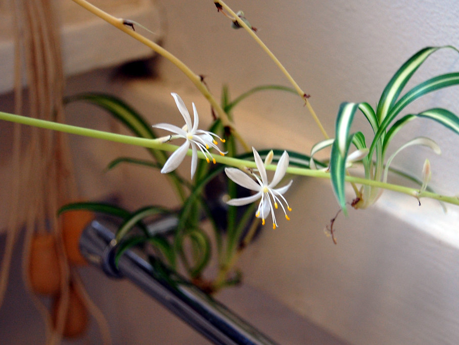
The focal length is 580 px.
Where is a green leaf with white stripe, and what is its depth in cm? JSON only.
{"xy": [429, 88], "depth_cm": 22.5}
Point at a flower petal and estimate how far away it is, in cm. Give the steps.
Position in the image: (183, 110)
Edge pixels: (173, 92), (191, 130)
Size in the image = √((191 − 173)² + (130 − 92)²) = 42 px
Physical size ≈ 1.4 cm
Distance from the camera = focal length × physical size / size in the image = 580 × 1.4 / 42 = 19.3 cm
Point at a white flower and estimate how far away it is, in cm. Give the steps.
Position in the image: (190, 139)
Edge pixels: (176, 93), (193, 176)
Size in the image = √((193 − 176)² + (176 − 93)²) = 85 px
Physical size ≈ 2.8 cm
Distance from the camera = focal length × physical size / size in the image = 580 × 2.8 / 85 = 19.1 cm
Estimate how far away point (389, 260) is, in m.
0.290
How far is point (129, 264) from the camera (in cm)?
29.8
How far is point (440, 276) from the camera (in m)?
0.269
